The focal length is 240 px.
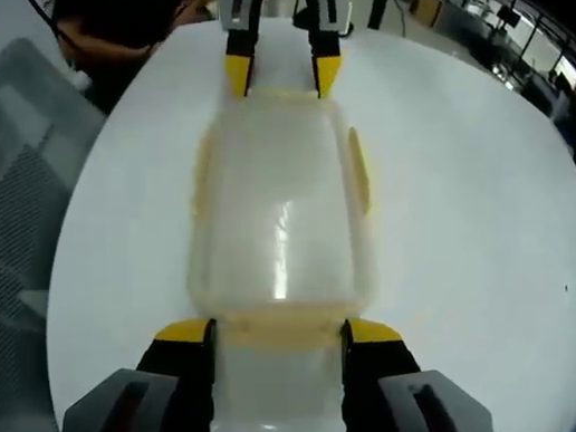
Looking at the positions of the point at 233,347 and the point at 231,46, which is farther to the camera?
the point at 231,46

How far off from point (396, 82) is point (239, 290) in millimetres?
290

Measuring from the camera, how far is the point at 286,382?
0.363ft

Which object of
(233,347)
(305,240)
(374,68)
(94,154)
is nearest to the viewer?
(233,347)

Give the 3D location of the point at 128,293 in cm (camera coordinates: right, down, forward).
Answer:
(-10.2, 5.1, 12.3)

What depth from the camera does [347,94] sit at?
214mm

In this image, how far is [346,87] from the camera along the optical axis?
0.721ft

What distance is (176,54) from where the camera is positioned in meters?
0.243

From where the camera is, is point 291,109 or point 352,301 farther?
point 291,109

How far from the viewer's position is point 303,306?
0.129 m

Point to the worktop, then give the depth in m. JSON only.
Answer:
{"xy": [473, 213], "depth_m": 0.167}

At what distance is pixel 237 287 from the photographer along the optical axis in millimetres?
130

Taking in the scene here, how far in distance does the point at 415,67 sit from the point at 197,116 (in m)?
0.323

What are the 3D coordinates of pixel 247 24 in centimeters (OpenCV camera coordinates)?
(-3.0, -14.9, 13.7)

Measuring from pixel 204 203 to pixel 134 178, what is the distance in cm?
7.0

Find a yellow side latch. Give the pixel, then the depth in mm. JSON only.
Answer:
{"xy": [358, 169], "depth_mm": 172}

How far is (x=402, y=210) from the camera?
0.531ft

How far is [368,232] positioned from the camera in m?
0.152

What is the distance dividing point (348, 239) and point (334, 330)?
2.29 inches
